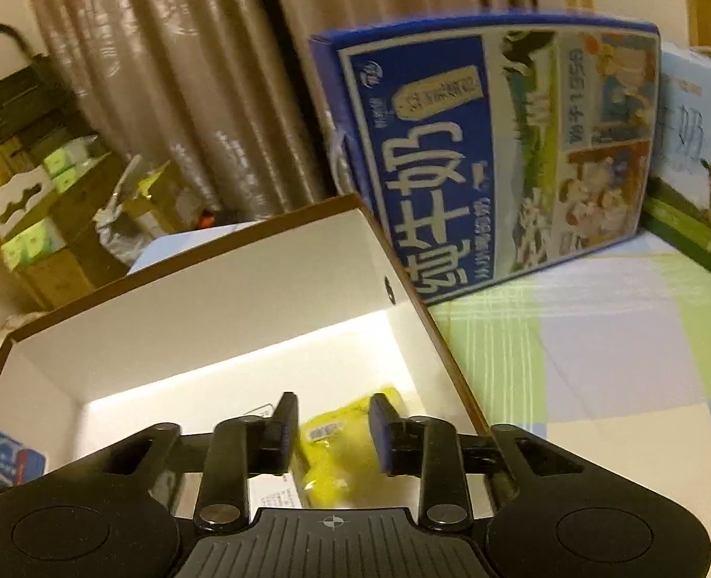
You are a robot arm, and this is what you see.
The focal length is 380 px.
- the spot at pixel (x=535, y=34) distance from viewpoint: 0.19 m.
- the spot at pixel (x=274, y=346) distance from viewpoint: 0.33 m.
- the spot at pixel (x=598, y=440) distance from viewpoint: 0.21 m.
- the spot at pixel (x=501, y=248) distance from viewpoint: 0.30 m.
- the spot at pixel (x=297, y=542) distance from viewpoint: 0.05 m.
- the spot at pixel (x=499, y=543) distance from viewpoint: 0.05 m.
